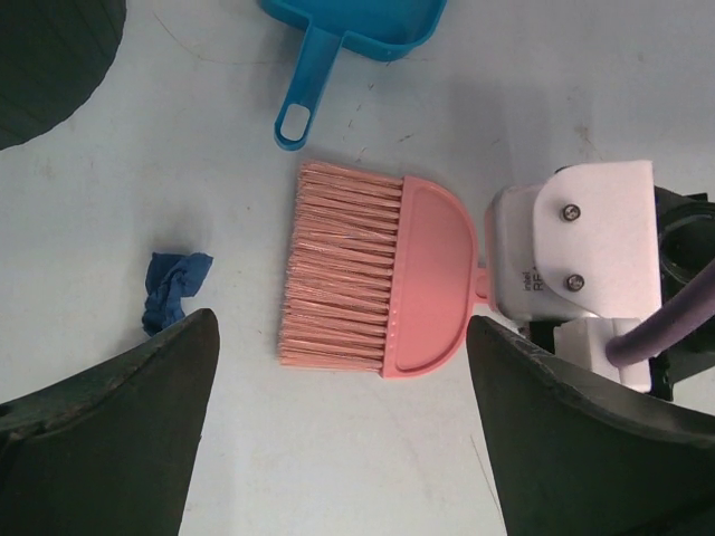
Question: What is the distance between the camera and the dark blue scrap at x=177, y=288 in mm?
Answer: 251

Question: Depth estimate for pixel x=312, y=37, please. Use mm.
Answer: 265

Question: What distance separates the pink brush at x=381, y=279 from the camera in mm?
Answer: 285

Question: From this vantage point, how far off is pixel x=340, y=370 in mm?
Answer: 285

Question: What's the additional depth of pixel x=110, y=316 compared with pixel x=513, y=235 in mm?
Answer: 119

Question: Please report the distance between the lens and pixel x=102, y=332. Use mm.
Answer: 260

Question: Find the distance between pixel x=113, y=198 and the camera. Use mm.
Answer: 263

